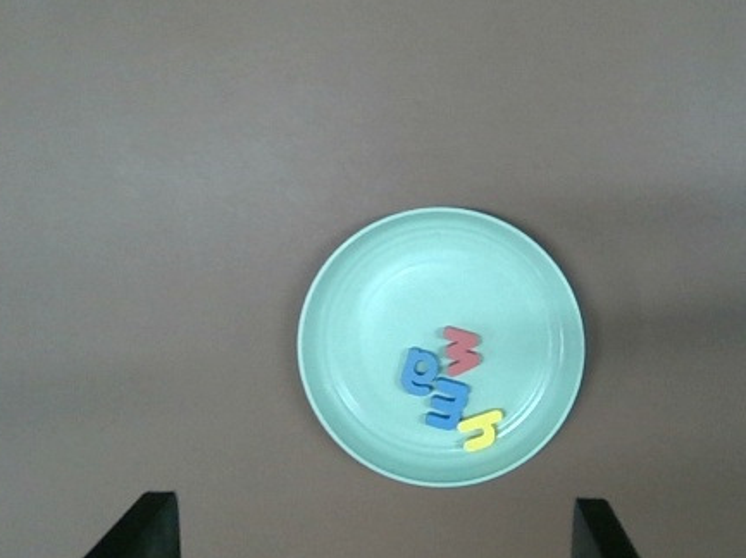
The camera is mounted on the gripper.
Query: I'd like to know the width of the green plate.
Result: My estimate is 199 mm.
